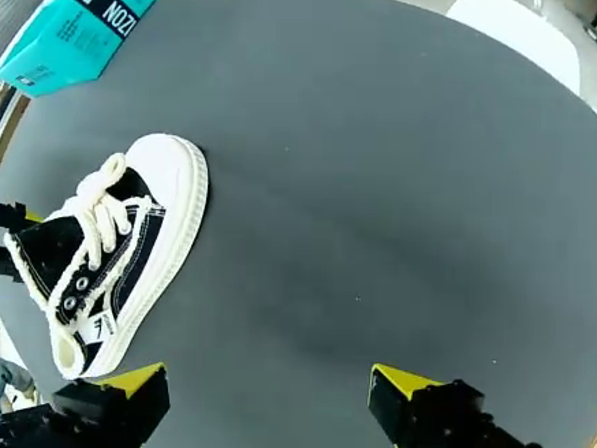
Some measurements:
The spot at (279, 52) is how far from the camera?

27 centimeters

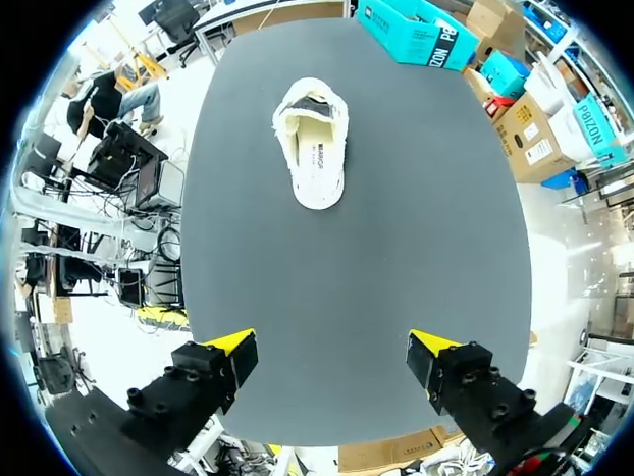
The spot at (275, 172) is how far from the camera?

35 centimeters

